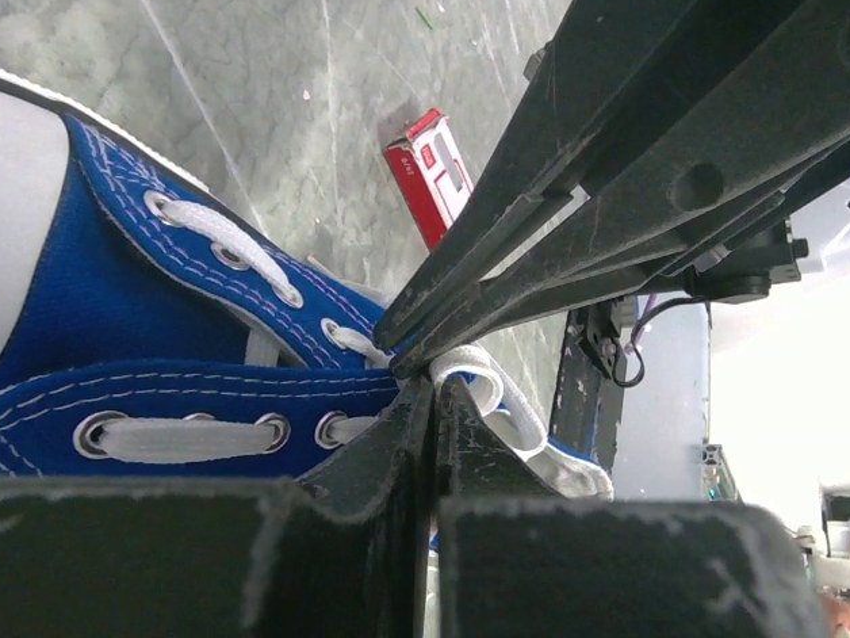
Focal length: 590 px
So is the shoe located at (125, 343) left of the fingers, or right of them? Answer: left
